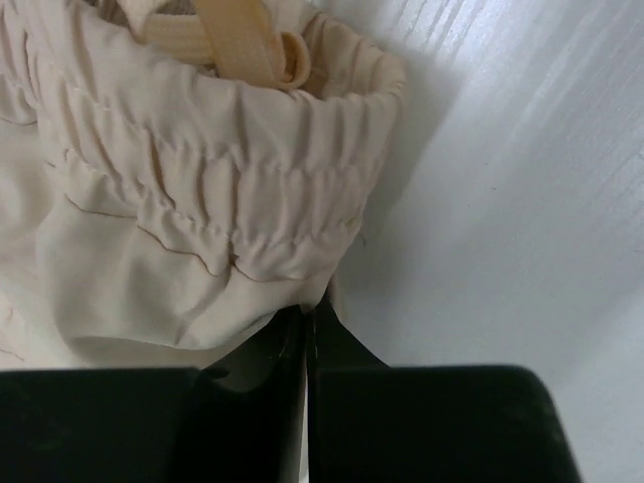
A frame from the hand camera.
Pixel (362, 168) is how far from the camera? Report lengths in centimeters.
10.3 cm

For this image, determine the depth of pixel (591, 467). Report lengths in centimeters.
14.1 cm

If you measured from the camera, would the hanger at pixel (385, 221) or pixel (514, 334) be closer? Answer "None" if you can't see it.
None

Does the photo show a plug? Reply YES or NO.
NO

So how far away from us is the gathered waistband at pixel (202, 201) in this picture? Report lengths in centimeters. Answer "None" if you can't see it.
10.0 cm

